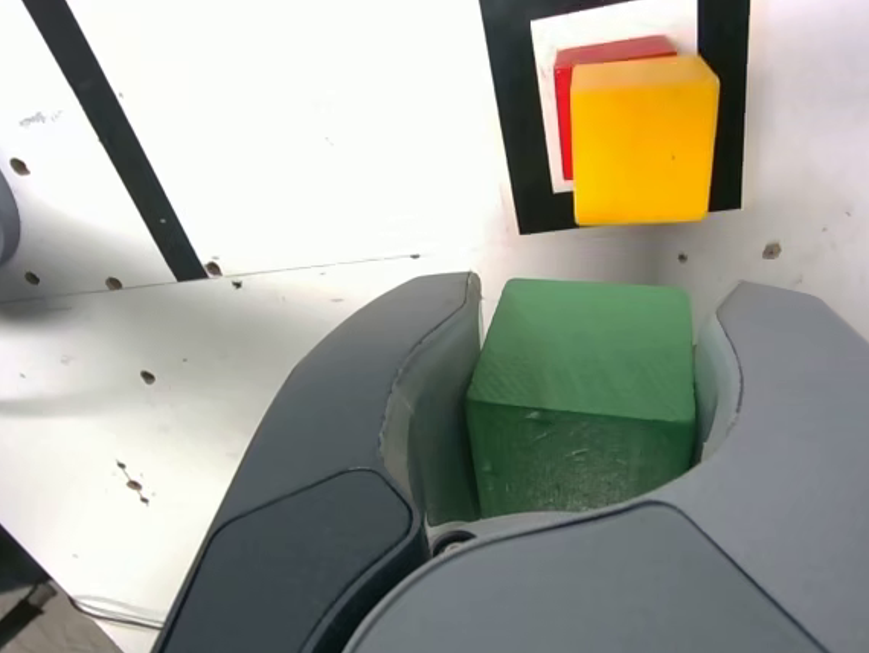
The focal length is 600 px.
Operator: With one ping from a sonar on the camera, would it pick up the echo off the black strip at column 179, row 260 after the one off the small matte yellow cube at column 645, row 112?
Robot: Yes.
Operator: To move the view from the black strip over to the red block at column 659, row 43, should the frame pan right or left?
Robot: Right.
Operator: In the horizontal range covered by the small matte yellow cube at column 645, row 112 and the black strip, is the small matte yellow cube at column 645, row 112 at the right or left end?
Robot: Right.
